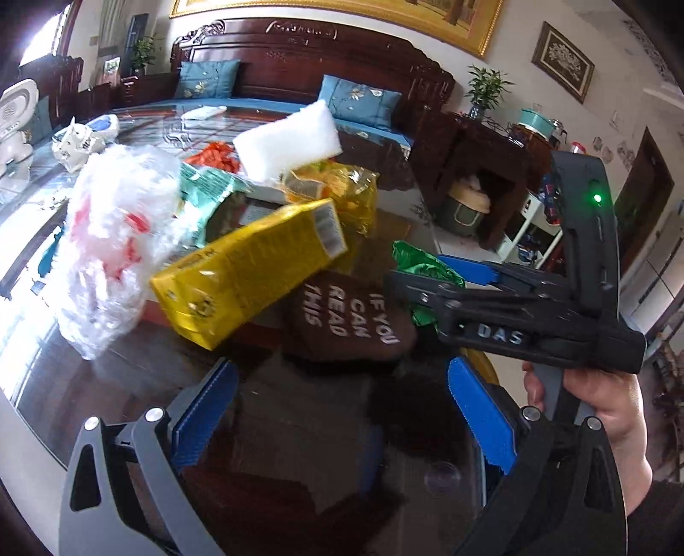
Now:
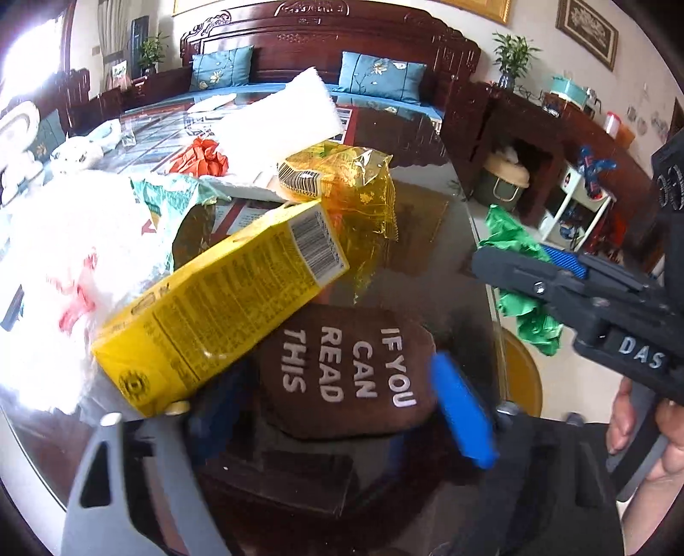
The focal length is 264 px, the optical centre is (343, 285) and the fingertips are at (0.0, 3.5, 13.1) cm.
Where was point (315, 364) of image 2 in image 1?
[326, 310]
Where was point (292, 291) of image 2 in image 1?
[312, 258]
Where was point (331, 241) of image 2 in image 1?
[337, 229]
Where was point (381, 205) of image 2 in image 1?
[365, 211]
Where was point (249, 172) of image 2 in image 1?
[257, 177]
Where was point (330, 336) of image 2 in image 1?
[336, 292]
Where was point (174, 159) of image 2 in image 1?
[191, 157]
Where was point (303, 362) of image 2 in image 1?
[318, 307]
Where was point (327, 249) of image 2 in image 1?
[334, 234]
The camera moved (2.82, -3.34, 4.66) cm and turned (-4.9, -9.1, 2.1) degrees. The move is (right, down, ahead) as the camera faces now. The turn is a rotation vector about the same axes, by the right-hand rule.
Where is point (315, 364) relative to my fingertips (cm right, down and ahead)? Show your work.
Match in image 1: (326, 310)
Lens distortion: small
With the camera's turn undone = (326, 310) rotated by (4.9, 9.1, -2.1) degrees = (369, 287)
Parallax in y = 287 - 364 = -77 px
Pixels from centre = 287 - 285 = 2 px
Depth = (focal length × move down - pixels from centre × move ahead) / parallax = (264 × (-3.34) - 2 × 4.66) / (-77) = (-881.76 - 9.32) / (-77) = -891.08 / (-77) = 11.6 cm
Right of the camera = (x - centre x) × depth / focal length = (315 - 343) × 11.6 / 264 = -1.2 cm
Down from the camera = (y - centre y) × depth / focal length = (364 - 285) × 11.6 / 264 = 3.5 cm
From the fingertips = (right, down, depth) - fingertips = (-1.2, 3.5, 11.6) - (0.0, 3.5, 13.1) = (-1.2, 0.0, -1.5) cm
Would the fingertips close on that exact spot? yes
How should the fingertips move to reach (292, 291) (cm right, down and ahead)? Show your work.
Match in image 1: (312, 258)
Lens distortion: small
With the camera's turn undone = (312, 258) rotated by (4.9, 9.1, -2.1) degrees = (353, 236)
Parallax in x = 353 - 292 = 61 px
Pixels from centre = 353 - 343 = 10 px
Depth = (focal length × move right - pixels from centre × move ahead) / parallax = (264 × 2.82 - 10 × 4.66) / 61 = (744.48 - 46.6) / 61 = 697.88 / 61 = 11.4 cm
Right of the camera = (x - centre x) × depth / focal length = (292 - 343) × 11.4 / 264 = -2.2 cm
Down from the camera = (y - centre y) × depth / focal length = (291 - 285) × 11.4 / 264 = 0.3 cm
From the fingertips = (right, down, depth) - fingertips = (-2.2, 0.3, 11.4) - (0.0, 3.5, 13.1) = (-2.2, -3.2, -1.7) cm
Would the fingertips close on that exact spot? no
